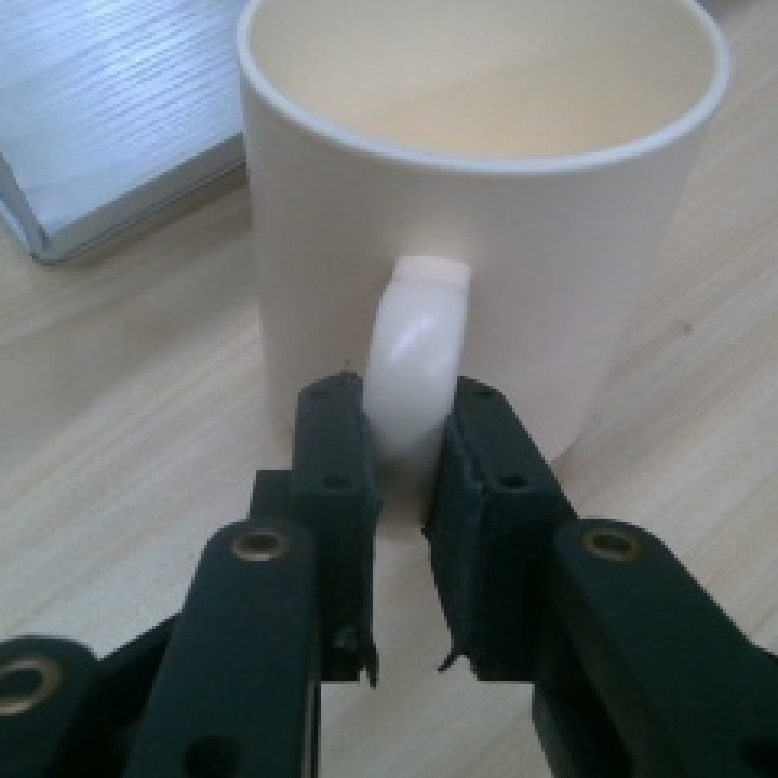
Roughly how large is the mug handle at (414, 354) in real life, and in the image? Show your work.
Physical size ≈ 3.4 cm
Opposite edges: (386, 500), (434, 258)
Size in pixels = √((434 - 386)² + (500 - 258)²) = 247 px
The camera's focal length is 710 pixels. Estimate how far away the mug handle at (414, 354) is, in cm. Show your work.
Depth = focal length × physical size / size in pixels = 710 × 3.4 / 247 = 9.8 cm
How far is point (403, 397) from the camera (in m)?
0.091
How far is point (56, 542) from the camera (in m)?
0.172
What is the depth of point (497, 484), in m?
0.078
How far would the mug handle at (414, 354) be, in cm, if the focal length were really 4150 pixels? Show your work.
Depth = focal length × physical size / size in pixels = 4150 × 3.4 / 247 = 57.1 cm
